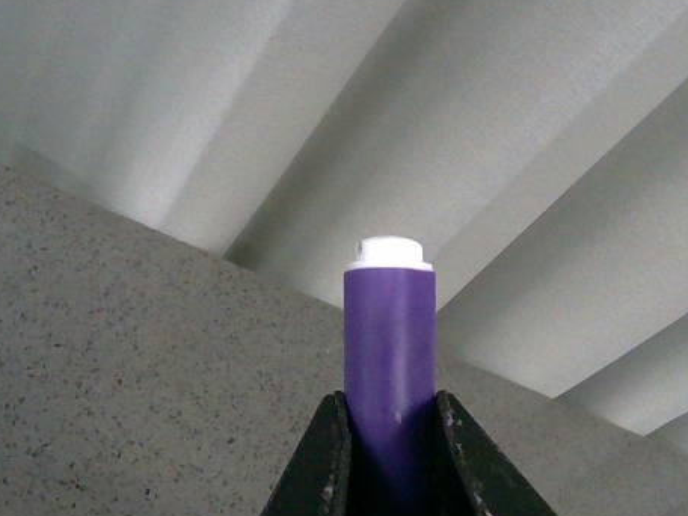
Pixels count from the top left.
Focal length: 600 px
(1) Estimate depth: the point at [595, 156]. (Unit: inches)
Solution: 13.5 in
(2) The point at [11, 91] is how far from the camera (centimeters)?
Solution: 31.2 cm
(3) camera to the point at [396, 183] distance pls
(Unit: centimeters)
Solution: 35.7 cm
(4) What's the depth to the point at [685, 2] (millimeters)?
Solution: 275 mm
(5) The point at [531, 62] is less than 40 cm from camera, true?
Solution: Yep
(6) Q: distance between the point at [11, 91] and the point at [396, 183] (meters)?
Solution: 0.213 m
